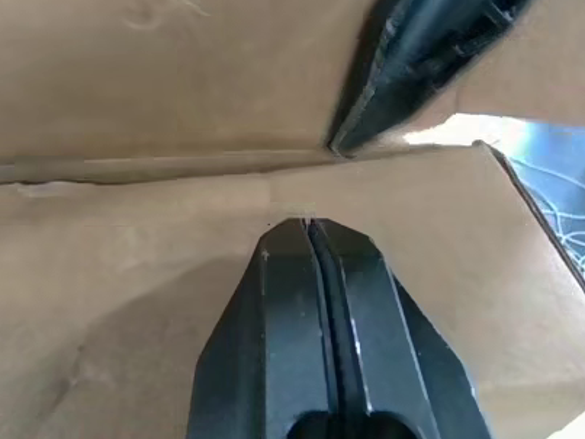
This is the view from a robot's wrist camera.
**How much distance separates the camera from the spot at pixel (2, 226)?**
around 0.104 m

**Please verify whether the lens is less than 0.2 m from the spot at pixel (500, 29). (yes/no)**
yes

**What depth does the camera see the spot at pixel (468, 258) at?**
around 0.112 m

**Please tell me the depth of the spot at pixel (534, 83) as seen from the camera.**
around 0.126 m

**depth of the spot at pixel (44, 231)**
around 0.103 m

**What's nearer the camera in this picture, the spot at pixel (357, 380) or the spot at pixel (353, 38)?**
the spot at pixel (357, 380)

